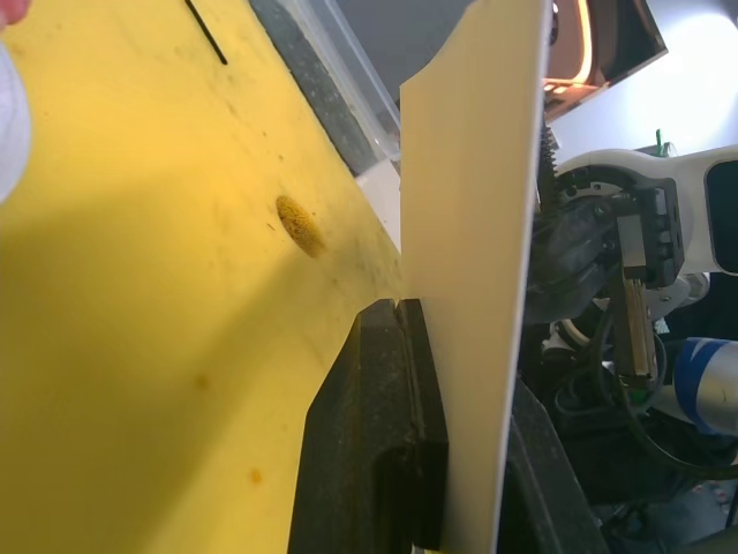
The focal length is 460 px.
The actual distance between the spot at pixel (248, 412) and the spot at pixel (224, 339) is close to 3 cm.
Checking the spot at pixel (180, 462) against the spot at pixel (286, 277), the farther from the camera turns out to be the spot at pixel (286, 277).
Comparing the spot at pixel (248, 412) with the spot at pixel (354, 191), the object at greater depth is the spot at pixel (354, 191).
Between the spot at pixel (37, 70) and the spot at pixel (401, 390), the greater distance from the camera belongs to the spot at pixel (37, 70).
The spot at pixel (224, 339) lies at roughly 17 cm from the camera.
